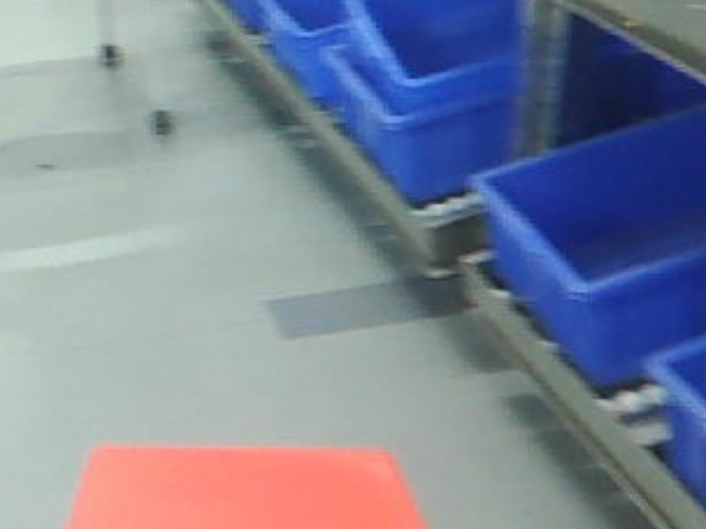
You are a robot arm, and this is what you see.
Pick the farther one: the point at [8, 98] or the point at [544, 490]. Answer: point at [8, 98]
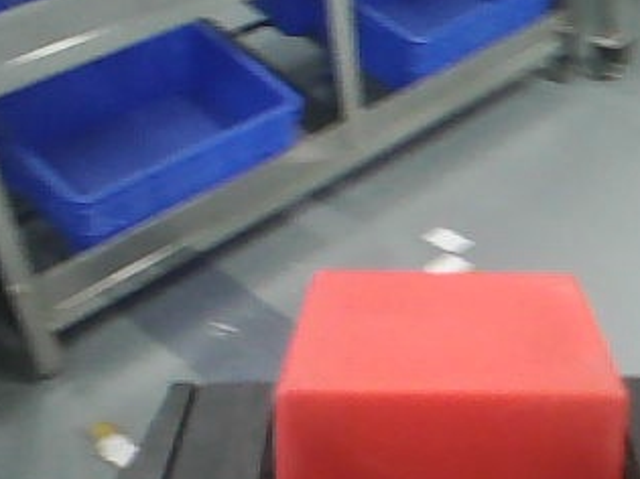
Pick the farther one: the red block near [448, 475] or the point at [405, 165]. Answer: point at [405, 165]
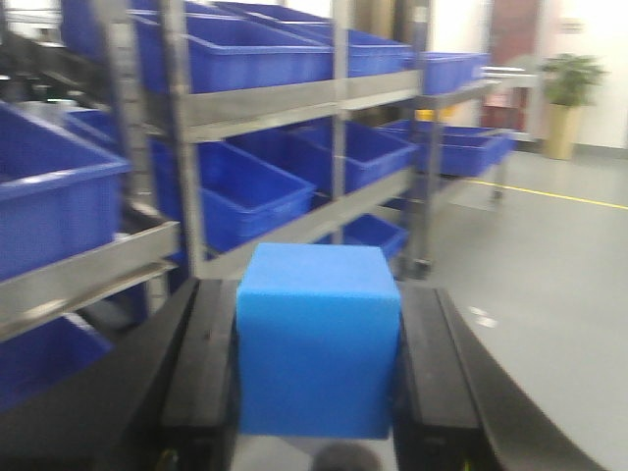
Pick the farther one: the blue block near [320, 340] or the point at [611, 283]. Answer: point at [611, 283]
